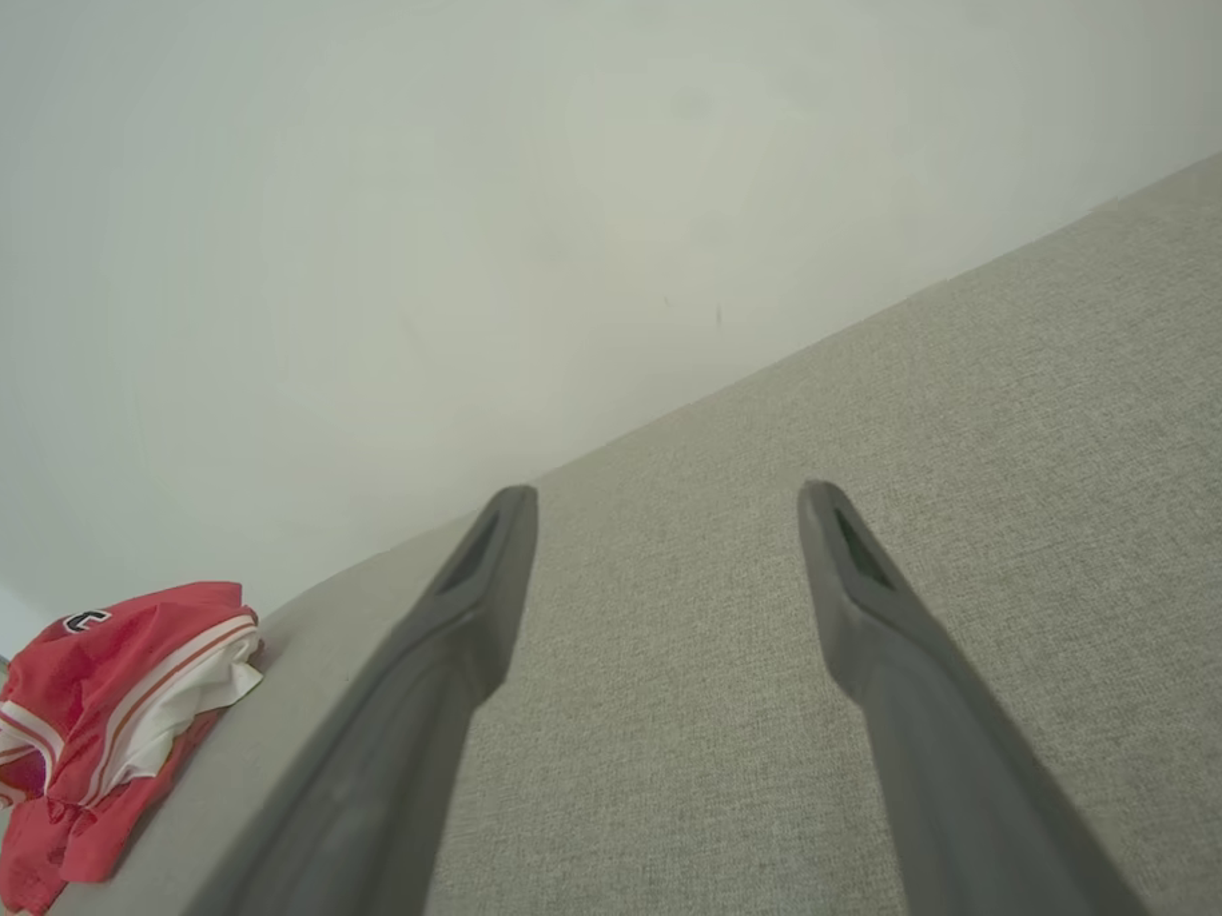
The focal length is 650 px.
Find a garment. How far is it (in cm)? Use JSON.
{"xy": [103, 717], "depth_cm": 43.0}
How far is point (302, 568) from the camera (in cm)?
86.3
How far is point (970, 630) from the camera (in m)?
0.209
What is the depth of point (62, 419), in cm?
76.5
